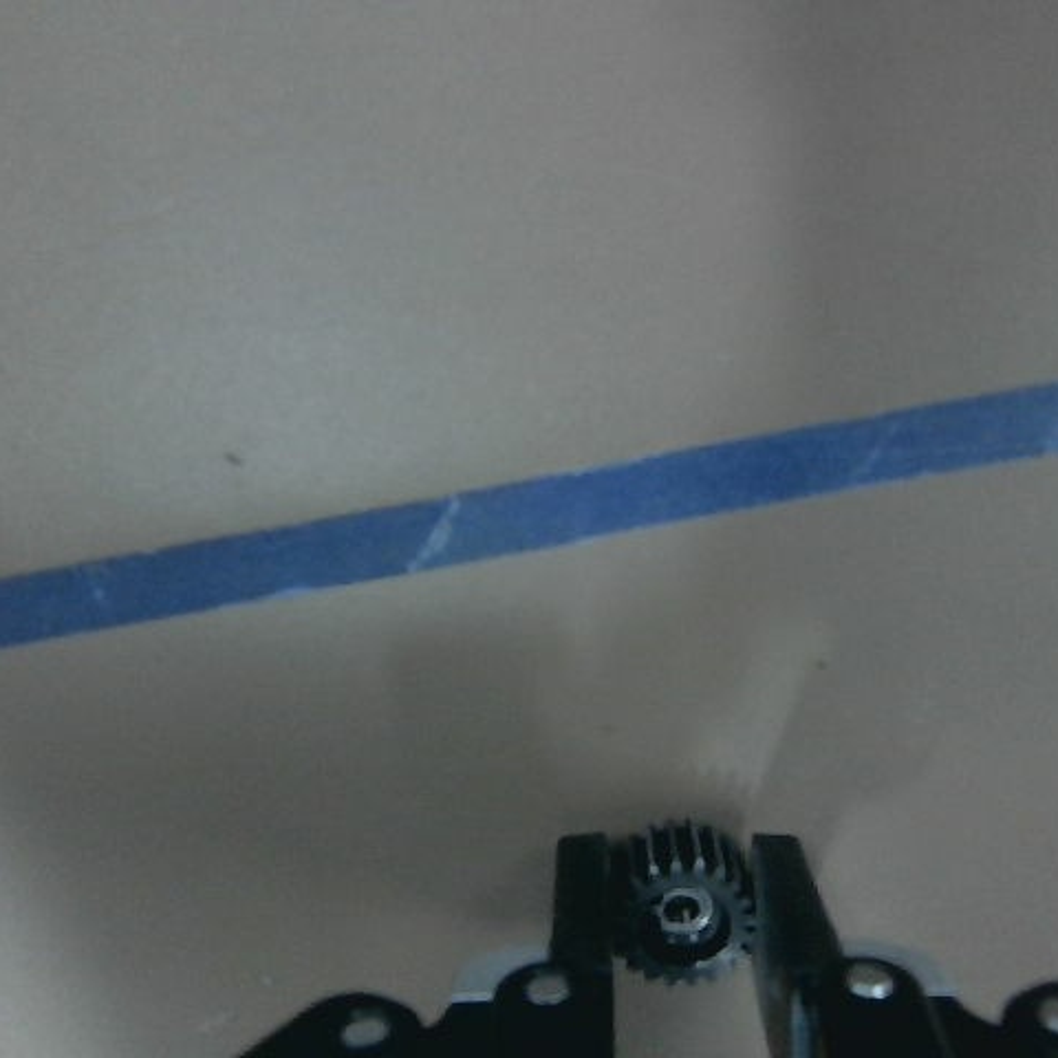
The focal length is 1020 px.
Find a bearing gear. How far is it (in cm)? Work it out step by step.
Position in the image: (688, 893)
Edge pixels: (685, 823), (685, 979)
Size in pixels = 979 − 823 = 156 px
Actual size ≈ 2.2 cm
Depth = focal length × actual size / size in pixels = 1020 × 2.2 / 156 = 14.4 cm
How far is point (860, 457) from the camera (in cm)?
14.3
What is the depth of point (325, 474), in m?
0.14
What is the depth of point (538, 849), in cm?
15.8
